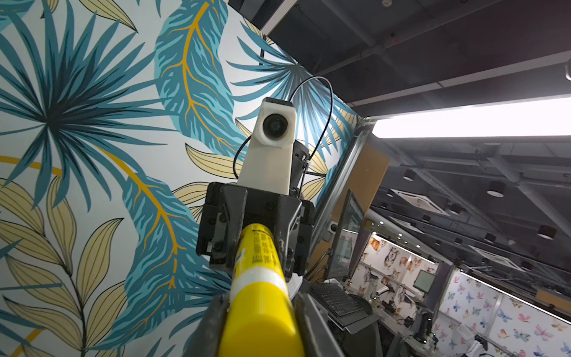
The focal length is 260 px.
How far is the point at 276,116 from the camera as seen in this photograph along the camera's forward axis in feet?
0.68

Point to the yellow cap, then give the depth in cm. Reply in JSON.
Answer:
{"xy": [263, 332], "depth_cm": 7.5}

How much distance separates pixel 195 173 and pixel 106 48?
360 millimetres

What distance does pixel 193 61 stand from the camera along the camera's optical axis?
0.64m

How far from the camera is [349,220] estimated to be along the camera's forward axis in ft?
2.60

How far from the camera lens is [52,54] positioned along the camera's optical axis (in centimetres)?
52.0

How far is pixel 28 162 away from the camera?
20.87 inches

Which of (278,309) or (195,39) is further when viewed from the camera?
(195,39)

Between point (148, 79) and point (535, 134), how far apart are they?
2.649ft

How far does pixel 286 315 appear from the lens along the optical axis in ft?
0.27

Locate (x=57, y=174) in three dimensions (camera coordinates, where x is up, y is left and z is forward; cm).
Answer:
(0.8, 54.1, 55.7)

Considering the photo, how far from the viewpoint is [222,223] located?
208 millimetres

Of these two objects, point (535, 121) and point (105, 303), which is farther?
point (105, 303)

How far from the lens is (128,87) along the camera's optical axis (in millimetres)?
592

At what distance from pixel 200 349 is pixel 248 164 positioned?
0.553ft

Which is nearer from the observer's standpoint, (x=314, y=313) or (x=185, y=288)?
(x=314, y=313)

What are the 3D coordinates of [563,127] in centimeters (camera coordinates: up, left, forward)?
(8.1, -45.1, 46.6)

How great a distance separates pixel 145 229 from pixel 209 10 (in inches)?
22.54
